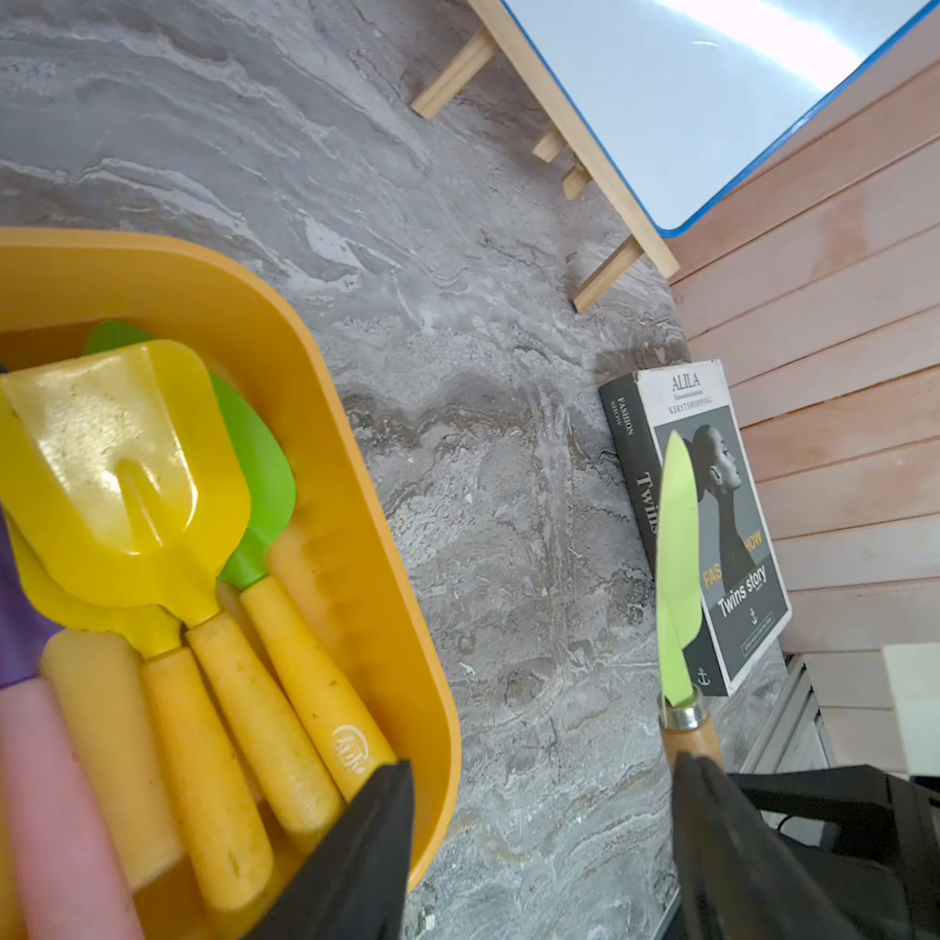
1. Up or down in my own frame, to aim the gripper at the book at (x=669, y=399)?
Down
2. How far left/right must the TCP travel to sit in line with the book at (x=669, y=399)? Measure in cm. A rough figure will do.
Right by 11 cm
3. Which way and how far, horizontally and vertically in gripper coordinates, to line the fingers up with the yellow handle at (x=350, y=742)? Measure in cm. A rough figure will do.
Left by 8 cm, down by 10 cm
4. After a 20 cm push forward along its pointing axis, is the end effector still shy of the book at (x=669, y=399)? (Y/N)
Y
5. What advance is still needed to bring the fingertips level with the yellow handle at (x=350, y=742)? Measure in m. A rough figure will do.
0.09 m
